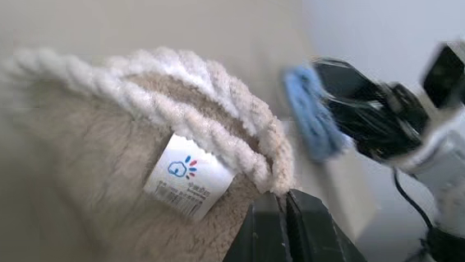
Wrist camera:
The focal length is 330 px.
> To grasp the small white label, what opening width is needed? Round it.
1 inch
